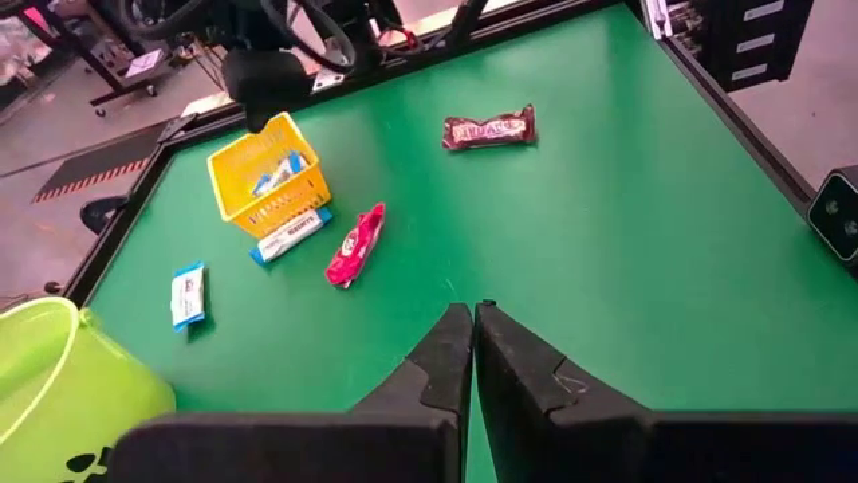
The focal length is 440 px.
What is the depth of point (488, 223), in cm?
39.4
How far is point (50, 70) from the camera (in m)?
5.012
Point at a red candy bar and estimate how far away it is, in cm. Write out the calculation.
Location: (511, 128)
Edges: (444, 132), (534, 123)
Size in pixels = sqrt((534 - 444)**2 + (132 - 123)**2) = 90 px
Real size ~ 9.7 cm
Depth = focal length * real size / size in pixels = 440 * 9.7 / 90 = 47.4 cm
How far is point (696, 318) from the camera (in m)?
0.284
